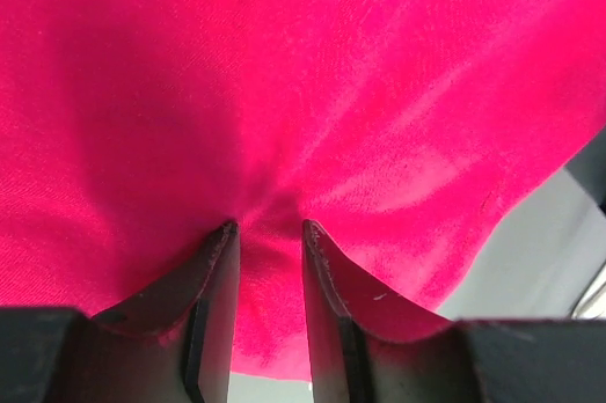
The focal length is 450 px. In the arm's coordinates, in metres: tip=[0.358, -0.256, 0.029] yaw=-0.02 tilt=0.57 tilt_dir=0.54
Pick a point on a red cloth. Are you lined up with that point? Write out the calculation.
Red cloth: at (236, 70)
Spot straight below the gripper: (268, 231)
Error right in the image ≈ -0.008 m
Error up in the image ≈ 0.057 m
Image right, in the arm's axes = (cos(yaw), sin(yaw)) = (cos(-0.02), sin(-0.02)) = (1.000, -0.020)
Image up, in the arm's axes = (-sin(yaw), cos(yaw)) = (0.020, 1.000)
Move = error right × image right + error up × image up = -0.008 × (1.000, -0.020) + 0.057 × (0.020, 1.000) = (-0.007, 0.057) m
New position = tip + move = (0.358, -0.256) + (-0.007, 0.057) = (0.351, -0.199) m
Length of the move = √((-0.007)² + 0.057²) = 0.057 m
Lined up (within 0.02 m)? 0.057 ≥ 0.02, so no
